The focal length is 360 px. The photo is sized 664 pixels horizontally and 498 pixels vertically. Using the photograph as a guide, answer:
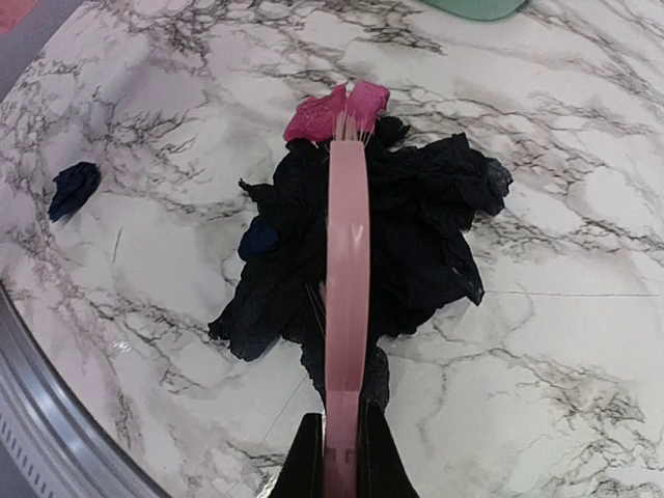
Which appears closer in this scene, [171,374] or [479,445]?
[479,445]

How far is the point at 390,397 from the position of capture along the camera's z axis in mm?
188

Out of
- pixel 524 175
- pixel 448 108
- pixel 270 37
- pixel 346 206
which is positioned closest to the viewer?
pixel 346 206

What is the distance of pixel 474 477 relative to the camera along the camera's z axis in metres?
0.166

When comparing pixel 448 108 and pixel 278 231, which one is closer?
pixel 278 231

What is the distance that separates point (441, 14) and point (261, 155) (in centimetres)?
20.2

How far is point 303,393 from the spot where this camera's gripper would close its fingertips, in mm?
108

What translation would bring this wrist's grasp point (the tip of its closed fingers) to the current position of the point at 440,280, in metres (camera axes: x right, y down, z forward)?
(0.060, -0.034, 0.085)

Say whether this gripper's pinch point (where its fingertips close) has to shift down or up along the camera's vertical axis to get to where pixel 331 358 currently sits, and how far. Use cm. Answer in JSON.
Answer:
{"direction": "up", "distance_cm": 2.5}

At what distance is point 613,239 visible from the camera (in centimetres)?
18.7

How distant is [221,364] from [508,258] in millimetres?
188

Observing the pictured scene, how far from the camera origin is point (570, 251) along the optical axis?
19.1 cm

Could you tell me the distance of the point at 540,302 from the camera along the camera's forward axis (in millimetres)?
187

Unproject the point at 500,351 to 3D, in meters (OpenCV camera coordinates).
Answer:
(0.103, 0.061, 0.184)

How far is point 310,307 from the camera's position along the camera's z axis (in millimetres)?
197

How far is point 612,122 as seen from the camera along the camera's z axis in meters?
0.206

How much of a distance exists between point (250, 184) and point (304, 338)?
109 millimetres

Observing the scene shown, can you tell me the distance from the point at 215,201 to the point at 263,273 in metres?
0.071

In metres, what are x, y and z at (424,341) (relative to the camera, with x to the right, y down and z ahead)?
(0.058, 0.054, 0.193)

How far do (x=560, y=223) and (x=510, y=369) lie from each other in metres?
0.099

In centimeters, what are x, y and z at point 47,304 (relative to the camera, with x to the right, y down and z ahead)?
(-23.9, 5.0, 24.3)

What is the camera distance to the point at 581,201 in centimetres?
19.7

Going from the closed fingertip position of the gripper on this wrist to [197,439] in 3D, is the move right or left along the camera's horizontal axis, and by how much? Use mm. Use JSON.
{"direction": "left", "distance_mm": 82}

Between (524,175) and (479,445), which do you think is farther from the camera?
(524,175)

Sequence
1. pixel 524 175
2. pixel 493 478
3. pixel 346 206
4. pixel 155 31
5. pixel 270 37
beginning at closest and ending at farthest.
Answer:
pixel 346 206
pixel 493 478
pixel 524 175
pixel 270 37
pixel 155 31

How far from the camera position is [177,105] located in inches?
10.61

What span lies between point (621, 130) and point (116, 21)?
55.0 cm
